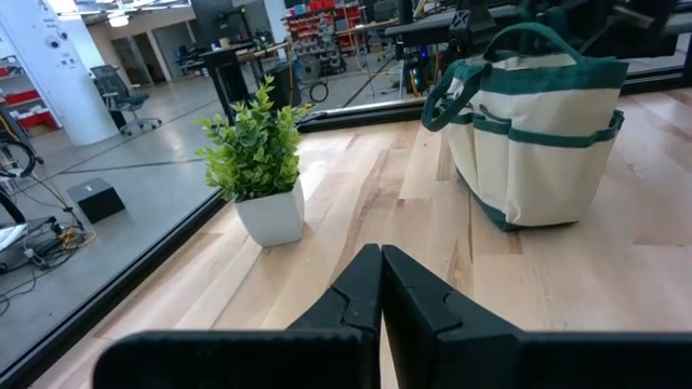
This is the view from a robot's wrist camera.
Guess how far the white pot near (273, 218) is from the lens. (in cm) Digits only.
37.6
Guess how far the spot at pixel (301, 299) is from the lens. (in cm) Digits only.
30.5
Guess how far the spot at pixel (589, 236) is from the lens. (in cm) Digits only.
28.3
Guess how far the spot at pixel (509, 80) is from the lens. (in cm) Digits only.
27.2
Guess how far the spot at pixel (455, 212) is from the lens. (in cm) Digits only.
36.7
